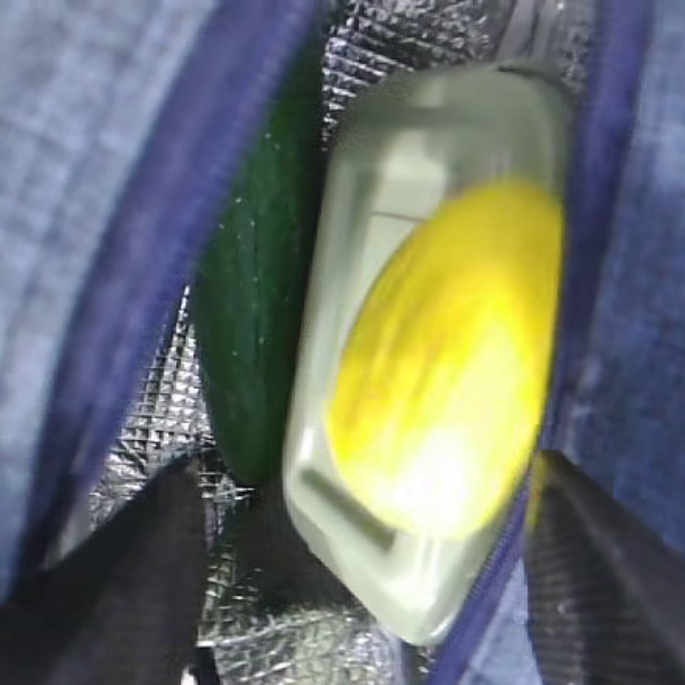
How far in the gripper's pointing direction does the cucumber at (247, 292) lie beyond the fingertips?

Approximately 9.3cm.

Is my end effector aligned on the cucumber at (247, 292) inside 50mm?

yes

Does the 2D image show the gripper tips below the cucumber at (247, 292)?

Yes.

